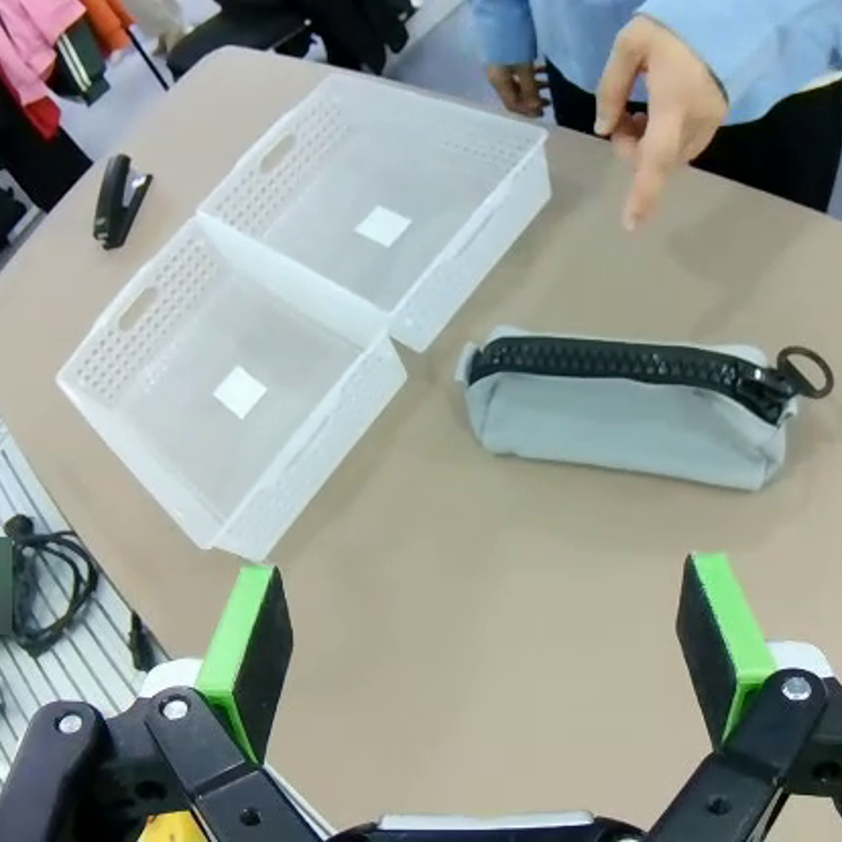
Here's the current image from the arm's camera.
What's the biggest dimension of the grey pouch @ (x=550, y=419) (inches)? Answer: Roughly 8.6 in.
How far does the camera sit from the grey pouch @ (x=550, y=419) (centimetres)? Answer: Maybe 53.2 cm.
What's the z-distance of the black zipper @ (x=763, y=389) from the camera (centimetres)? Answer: The camera is 42.3 cm from the black zipper @ (x=763, y=389).
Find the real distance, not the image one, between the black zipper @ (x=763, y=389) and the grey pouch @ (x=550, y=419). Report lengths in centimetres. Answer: They're about 16.3 cm apart.
